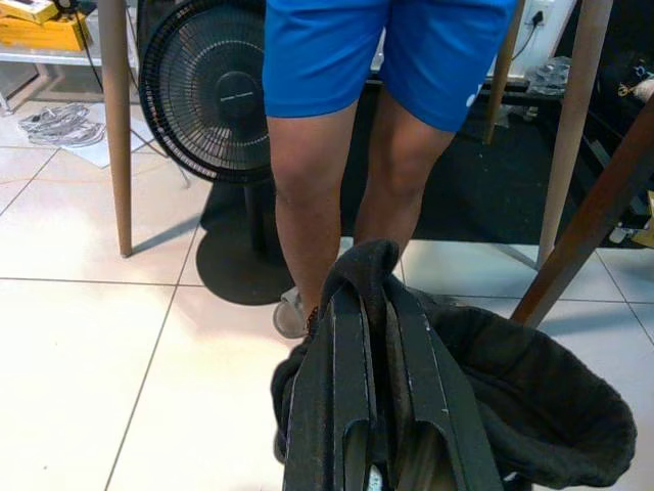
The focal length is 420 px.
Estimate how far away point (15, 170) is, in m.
1.25
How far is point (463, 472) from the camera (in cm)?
6.1
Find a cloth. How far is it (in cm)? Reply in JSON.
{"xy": [441, 45], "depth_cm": 49.5}
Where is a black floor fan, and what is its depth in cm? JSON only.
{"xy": [200, 89], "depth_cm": 71.4}
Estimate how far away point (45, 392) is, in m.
0.79
